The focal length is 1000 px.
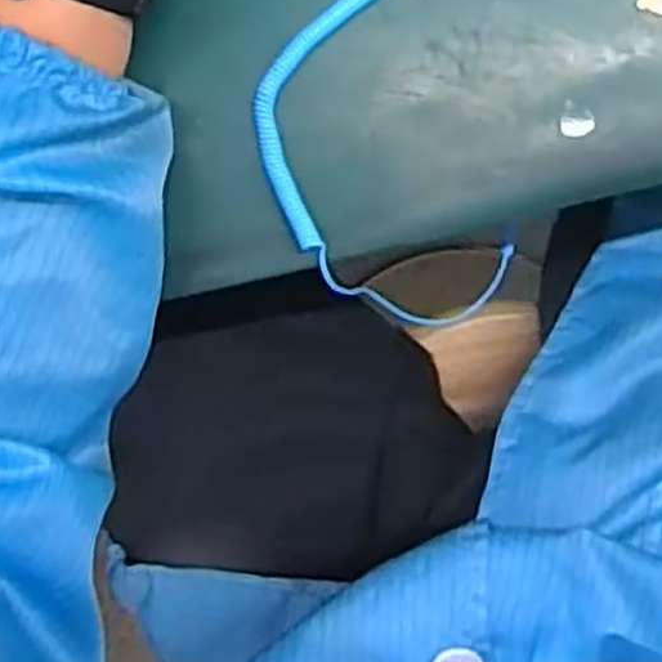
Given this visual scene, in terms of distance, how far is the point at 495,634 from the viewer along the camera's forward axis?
0.427 metres

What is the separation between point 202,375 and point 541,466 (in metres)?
0.233

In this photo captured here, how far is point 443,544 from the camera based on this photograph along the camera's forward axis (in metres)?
0.447

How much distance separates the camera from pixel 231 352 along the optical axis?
66.5cm

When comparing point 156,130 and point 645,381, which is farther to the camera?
point 645,381

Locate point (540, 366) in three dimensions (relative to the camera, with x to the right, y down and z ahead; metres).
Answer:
(0.114, 0.018, 0.558)

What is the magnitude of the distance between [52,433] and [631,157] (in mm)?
249

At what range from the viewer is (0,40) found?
0.323 meters

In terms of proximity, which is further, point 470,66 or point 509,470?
point 509,470

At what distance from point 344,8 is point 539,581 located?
254mm

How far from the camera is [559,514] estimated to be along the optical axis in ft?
1.652

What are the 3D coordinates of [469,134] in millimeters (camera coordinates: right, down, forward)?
(56, -79, 397)

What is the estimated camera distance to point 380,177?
0.402 meters

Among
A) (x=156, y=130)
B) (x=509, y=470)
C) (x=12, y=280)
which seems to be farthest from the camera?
(x=509, y=470)

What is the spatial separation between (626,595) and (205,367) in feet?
0.996

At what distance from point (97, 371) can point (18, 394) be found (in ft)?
0.106

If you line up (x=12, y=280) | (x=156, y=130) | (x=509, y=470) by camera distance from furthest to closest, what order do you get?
(x=509, y=470) > (x=156, y=130) > (x=12, y=280)

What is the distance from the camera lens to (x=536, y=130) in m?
0.394

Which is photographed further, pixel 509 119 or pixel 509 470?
pixel 509 470

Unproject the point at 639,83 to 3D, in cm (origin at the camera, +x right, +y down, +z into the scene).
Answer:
(12.2, -9.8, 39.1)

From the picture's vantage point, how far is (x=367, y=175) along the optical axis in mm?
402

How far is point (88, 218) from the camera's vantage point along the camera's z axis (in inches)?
13.98

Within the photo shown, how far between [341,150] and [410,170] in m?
0.029
